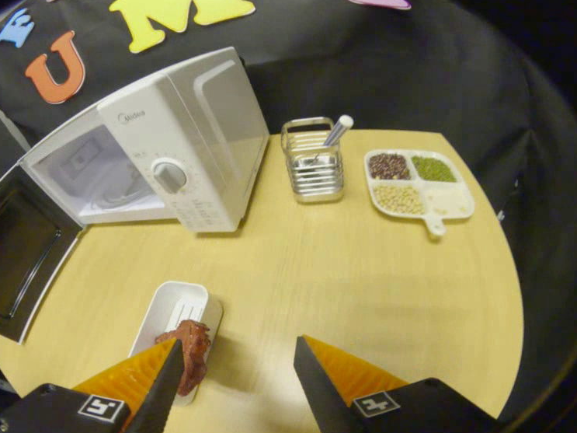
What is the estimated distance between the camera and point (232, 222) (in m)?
0.306

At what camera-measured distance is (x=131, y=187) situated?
412 millimetres

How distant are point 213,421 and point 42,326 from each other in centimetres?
40.6

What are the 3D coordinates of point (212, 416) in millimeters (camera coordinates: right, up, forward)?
(-60, -221, 161)

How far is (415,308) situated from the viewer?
0.223 m

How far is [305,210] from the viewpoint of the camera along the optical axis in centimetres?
35.3

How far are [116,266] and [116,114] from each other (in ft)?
0.944

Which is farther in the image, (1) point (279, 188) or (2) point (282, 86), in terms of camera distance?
(2) point (282, 86)

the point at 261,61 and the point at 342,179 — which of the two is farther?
the point at 261,61

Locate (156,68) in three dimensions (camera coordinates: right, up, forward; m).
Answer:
(-0.308, 0.467, 0.486)

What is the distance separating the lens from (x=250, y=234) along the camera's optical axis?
337 millimetres

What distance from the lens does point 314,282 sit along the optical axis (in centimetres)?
26.8

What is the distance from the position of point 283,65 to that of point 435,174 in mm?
441

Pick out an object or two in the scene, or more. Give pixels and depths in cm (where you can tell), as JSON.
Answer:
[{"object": "dark inner door panel", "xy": [1, 251]}, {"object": "white dish", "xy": [171, 312], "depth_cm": 23.4}]

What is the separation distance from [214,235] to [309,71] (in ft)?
1.653

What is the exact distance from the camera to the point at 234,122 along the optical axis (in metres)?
0.321

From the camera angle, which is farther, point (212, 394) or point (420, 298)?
point (420, 298)

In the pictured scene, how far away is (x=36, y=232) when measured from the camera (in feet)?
1.015
